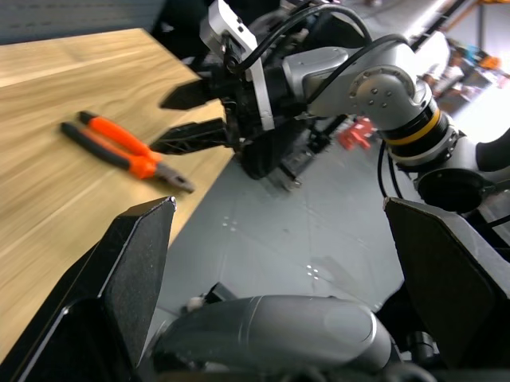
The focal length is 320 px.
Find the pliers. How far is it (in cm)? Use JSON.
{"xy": [142, 162], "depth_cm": 33.9}
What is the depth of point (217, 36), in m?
0.257
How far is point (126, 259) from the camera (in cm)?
6.8
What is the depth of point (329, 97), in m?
0.284
